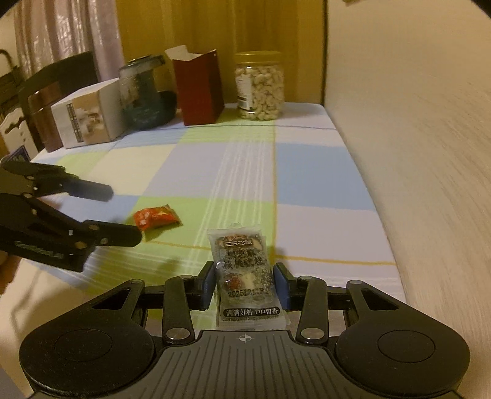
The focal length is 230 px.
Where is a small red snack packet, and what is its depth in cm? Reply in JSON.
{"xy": [149, 218], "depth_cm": 22.5}
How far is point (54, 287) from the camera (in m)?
0.179
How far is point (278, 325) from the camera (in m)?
0.114
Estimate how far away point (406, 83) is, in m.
0.148
